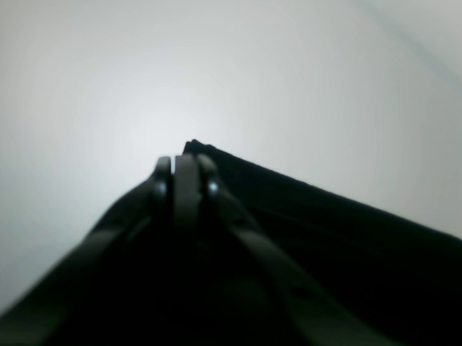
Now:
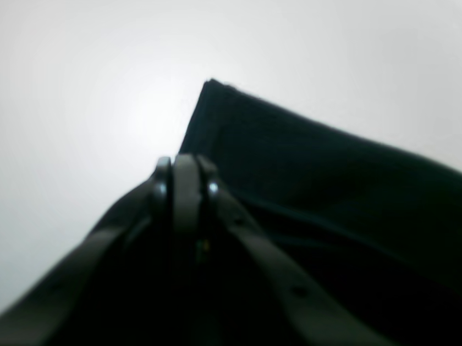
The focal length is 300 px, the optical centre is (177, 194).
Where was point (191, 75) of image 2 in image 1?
[174, 136]
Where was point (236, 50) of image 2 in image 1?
[217, 111]
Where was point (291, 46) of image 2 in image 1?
[269, 105]
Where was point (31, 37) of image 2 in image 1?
[22, 104]
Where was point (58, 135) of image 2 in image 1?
[46, 199]
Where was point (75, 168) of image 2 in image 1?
[63, 232]
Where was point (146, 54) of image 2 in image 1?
[131, 117]
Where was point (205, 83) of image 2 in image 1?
[187, 143]
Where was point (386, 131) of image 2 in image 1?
[361, 184]
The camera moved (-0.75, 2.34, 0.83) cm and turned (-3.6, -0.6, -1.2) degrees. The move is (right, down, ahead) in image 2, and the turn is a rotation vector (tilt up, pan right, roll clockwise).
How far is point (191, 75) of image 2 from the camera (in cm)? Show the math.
Same point in image 1: (174, 136)
Lens distortion: small
Corrected for the turn = (174, 136) rotated by (3.6, 0.6, 1.2) degrees = (179, 116)
Parallax in y = 116 − 75 = 41 px
Pixels from centre = 116 − 194 = -78 px
Depth = (focal length × move down − pixels from centre × move ahead) ÷ parallax = (300 × 2.34 − (-78) × 0.83) ÷ 41 = (702 − (-64.74)) ÷ 41 = 766.74 ÷ 41 = 18.7 cm
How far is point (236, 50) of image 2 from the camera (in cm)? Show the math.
Same point in image 1: (217, 111)
Lens distortion: small
Corrected for the turn = (217, 111) rotated by (3.6, 0.6, 1.2) degrees = (223, 91)
Parallax in y = 91 − 50 = 41 px
Pixels from centre = 91 − 194 = -103 px
Depth = (focal length × move down − pixels from centre × move ahead) ÷ parallax = (300 × 2.34 − (-103) × 0.83) ÷ 41 = (702 − (-85.49)) ÷ 41 = 787.49 ÷ 41 = 19.2 cm
